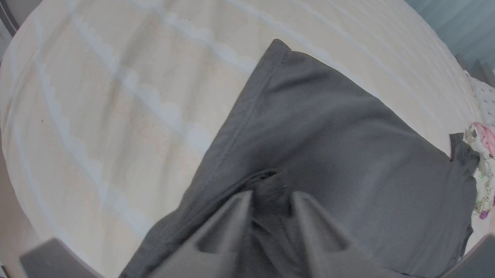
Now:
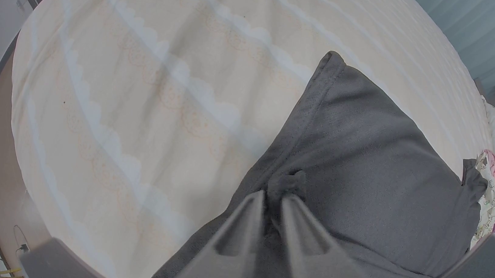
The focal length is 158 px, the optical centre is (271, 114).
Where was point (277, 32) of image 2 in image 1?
[221, 30]
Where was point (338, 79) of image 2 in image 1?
[283, 65]
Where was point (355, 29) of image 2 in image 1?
[309, 15]
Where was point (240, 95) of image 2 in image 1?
[182, 94]
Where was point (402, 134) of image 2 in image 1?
[364, 113]
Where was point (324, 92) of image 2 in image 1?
[267, 80]
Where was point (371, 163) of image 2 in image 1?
[328, 147]
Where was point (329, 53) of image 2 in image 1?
[273, 41]
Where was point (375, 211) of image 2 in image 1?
[340, 198]
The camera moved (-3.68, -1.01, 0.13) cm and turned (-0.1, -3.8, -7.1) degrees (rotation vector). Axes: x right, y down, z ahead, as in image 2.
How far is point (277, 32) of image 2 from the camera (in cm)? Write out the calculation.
Match in image 1: (221, 30)
Lens distortion: too large to triangulate
Depth ≈ 15.1 cm
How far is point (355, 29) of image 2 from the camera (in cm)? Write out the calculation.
Match in image 1: (309, 15)
Lens distortion: too large to triangulate
Depth ≈ 19.6 cm
